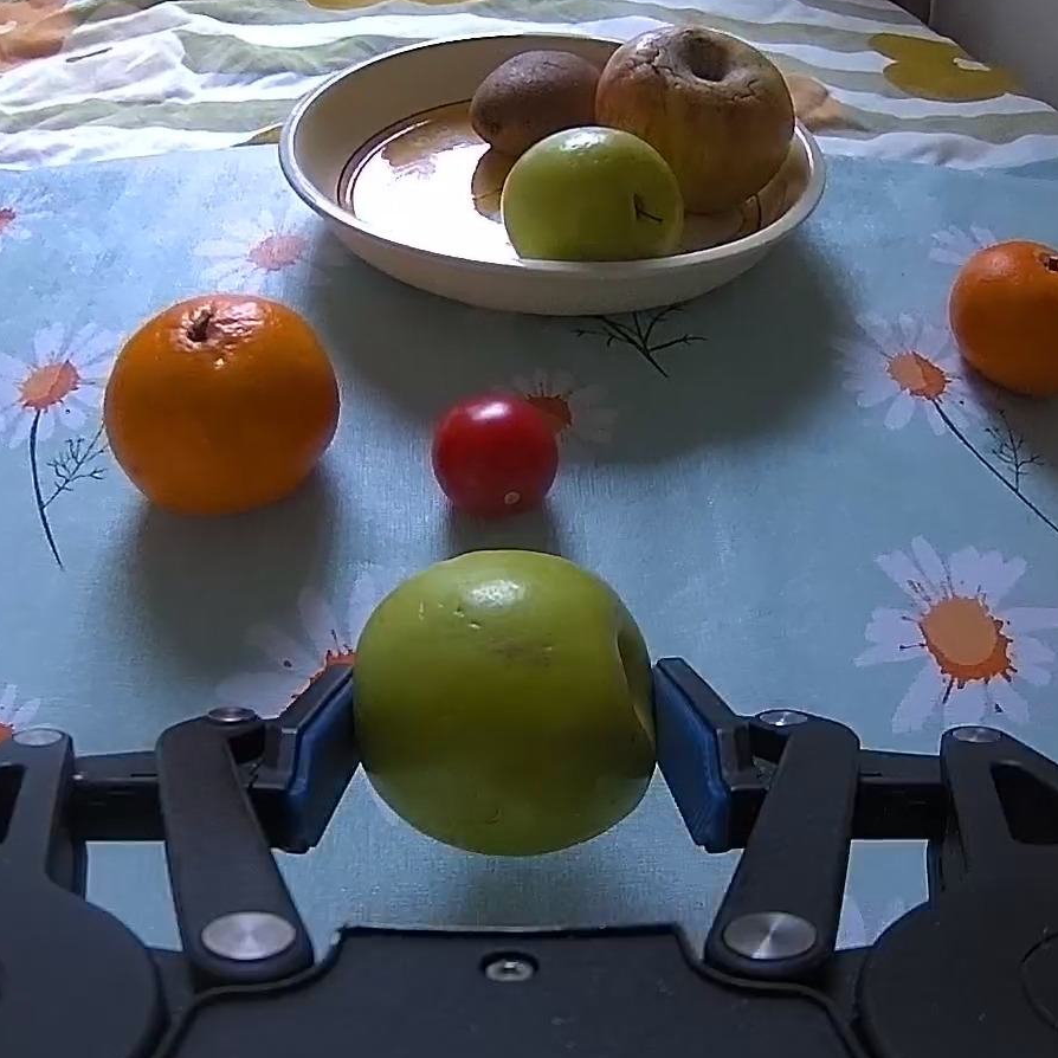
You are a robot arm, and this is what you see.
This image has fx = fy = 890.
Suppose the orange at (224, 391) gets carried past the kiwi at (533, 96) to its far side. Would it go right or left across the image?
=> right
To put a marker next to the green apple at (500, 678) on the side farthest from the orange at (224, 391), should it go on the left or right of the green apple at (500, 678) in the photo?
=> right
